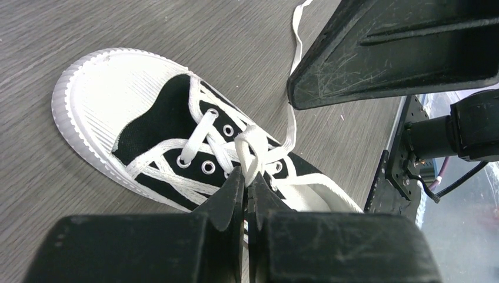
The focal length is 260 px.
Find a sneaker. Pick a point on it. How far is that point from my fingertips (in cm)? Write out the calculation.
Where the fingertips would meet: pixel (244, 173), depth ≈ 14.9 cm
Sneaker: pixel (149, 124), depth ≈ 15.6 cm
Forward = object depth − fingertip depth = 15.6 − 14.9 = 0.7 cm
Right of the fingertips ≈ -5.8 cm
Down from the fingertips ≈ -2.9 cm
Straight-line distance = √(forward² + right² + down²) = √(0.7² + (-5.8)² + (-2.9)²) = 6.5 cm
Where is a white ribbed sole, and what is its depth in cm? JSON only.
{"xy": [90, 135], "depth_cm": 14.0}
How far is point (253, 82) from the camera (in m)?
0.264
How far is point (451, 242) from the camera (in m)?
0.453
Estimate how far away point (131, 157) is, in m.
0.147
